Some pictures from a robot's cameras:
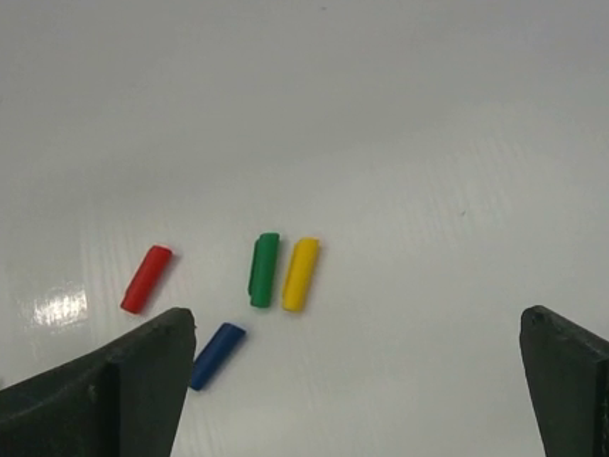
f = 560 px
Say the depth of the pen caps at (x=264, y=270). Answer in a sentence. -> The z-distance from the camera to the pen caps at (x=264, y=270) is 31.3 centimetres.
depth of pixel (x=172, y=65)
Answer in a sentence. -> Pixel (x=172, y=65) appears at a camera distance of 37.7 centimetres.
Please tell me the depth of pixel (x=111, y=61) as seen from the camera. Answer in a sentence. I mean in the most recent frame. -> The estimated depth of pixel (x=111, y=61) from the camera is 38.7 centimetres.
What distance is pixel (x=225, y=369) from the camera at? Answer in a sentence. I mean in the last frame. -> The estimated depth of pixel (x=225, y=369) from the camera is 30.9 centimetres.
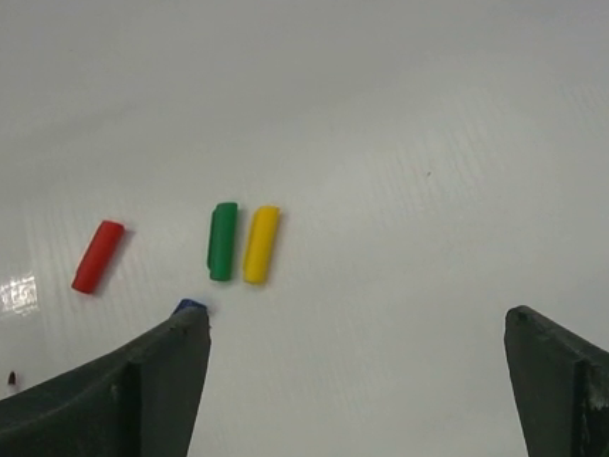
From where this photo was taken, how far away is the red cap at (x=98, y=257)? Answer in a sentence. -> The z-distance from the camera to the red cap at (x=98, y=257) is 31.0 centimetres.
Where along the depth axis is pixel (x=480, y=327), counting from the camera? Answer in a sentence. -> The depth of pixel (x=480, y=327) is 27.5 centimetres.
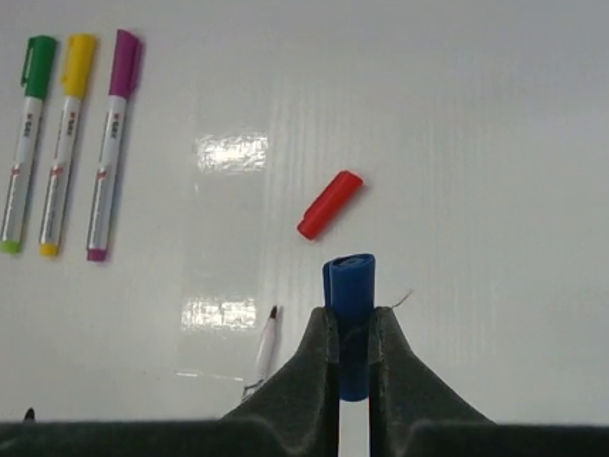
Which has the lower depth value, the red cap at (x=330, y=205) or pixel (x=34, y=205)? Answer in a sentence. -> In the depth comparison of the red cap at (x=330, y=205) and pixel (x=34, y=205), the closer one is the red cap at (x=330, y=205).
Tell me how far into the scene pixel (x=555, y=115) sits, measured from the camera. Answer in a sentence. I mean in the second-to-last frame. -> Seen from the camera, pixel (x=555, y=115) lies at a depth of 29.6 centimetres.
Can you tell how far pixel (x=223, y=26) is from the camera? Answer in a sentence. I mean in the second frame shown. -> Looking through the camera, pixel (x=223, y=26) is about 34.2 centimetres away.
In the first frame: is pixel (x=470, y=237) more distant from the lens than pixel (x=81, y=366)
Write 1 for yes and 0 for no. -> 1
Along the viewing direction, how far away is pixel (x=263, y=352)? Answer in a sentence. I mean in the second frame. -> The distance from the camera to pixel (x=263, y=352) is 29.1 centimetres.
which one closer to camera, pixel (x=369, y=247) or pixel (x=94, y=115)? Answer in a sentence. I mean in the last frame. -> In the comparison between pixel (x=369, y=247) and pixel (x=94, y=115), the closer to the camera is pixel (x=369, y=247).
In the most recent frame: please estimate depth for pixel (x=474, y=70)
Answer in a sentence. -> The scene depth at pixel (x=474, y=70) is 28.0 centimetres.
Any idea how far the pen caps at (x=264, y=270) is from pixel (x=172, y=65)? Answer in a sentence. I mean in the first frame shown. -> From the pen caps at (x=264, y=270) to pixel (x=172, y=65) it is 15.6 centimetres.
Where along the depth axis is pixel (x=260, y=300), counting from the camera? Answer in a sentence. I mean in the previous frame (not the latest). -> From the lens, pixel (x=260, y=300) is about 29.8 centimetres away.
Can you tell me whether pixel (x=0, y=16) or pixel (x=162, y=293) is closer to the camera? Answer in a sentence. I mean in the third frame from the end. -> Out of pixel (x=0, y=16) and pixel (x=162, y=293), closest to the camera is pixel (x=162, y=293).
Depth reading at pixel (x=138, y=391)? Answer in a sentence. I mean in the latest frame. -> Pixel (x=138, y=391) sits 32.1 centimetres from the camera.
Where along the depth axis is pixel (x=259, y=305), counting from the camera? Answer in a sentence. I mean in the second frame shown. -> The camera sees pixel (x=259, y=305) at a depth of 29.7 centimetres.
